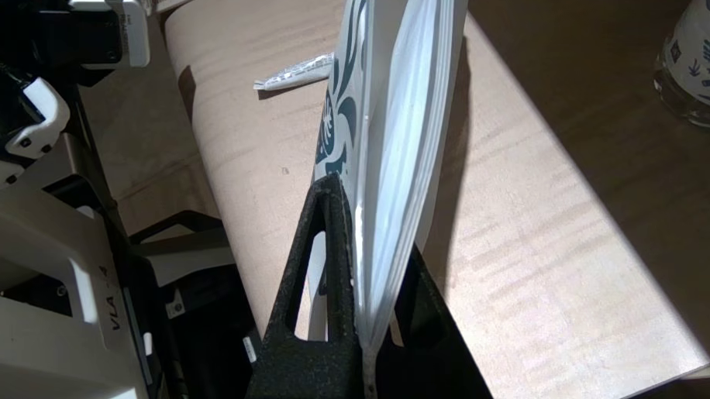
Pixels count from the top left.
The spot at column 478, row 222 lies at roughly 0.293 m from the camera.
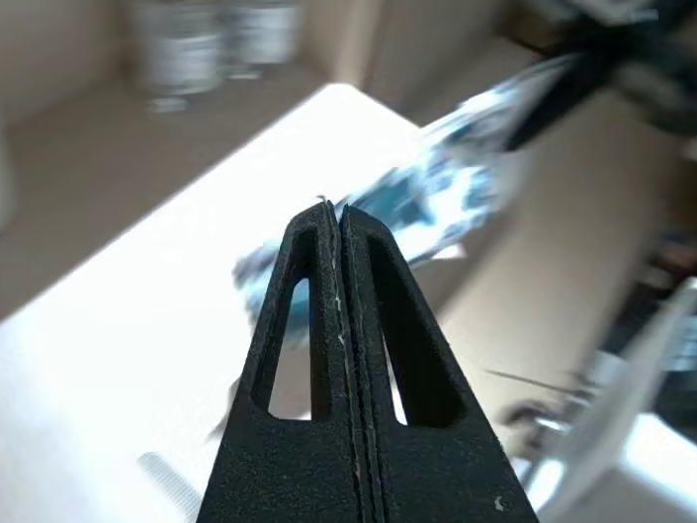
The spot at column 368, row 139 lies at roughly 0.576 m from the camera.
